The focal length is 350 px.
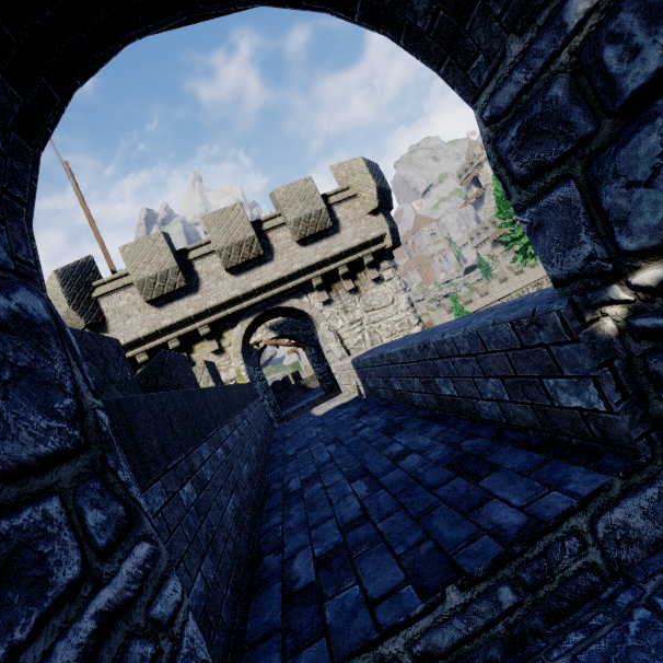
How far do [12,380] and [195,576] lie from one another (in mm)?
1502

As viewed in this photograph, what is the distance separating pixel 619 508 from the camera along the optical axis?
6.54 ft

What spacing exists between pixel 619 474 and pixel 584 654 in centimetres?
92

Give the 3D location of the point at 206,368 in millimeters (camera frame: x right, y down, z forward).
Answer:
(-3148, 917, 8817)

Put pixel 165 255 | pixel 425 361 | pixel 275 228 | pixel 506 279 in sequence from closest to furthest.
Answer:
pixel 425 361 → pixel 165 255 → pixel 275 228 → pixel 506 279

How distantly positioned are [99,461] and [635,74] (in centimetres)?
290

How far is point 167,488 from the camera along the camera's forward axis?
2.22 meters

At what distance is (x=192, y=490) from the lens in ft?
8.46

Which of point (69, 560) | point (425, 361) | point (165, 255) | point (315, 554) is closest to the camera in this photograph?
point (69, 560)

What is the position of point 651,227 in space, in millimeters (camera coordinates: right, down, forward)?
(1538, -503, 1673)

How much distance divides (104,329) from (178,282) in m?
2.62

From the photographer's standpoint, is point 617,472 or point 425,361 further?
point 425,361

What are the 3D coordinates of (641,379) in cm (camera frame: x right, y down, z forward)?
(183, 28, 205)

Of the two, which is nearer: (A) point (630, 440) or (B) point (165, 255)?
(A) point (630, 440)

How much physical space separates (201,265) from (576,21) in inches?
436

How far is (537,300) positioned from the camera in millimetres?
2753

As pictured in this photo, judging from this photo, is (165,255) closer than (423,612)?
No

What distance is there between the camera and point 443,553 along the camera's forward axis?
6.97 feet

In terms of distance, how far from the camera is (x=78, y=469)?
4.72ft

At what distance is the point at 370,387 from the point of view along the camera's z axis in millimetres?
8034

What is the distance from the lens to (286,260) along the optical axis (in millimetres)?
11696

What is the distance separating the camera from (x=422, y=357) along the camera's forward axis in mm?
4442

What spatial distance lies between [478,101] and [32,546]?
10.2 feet
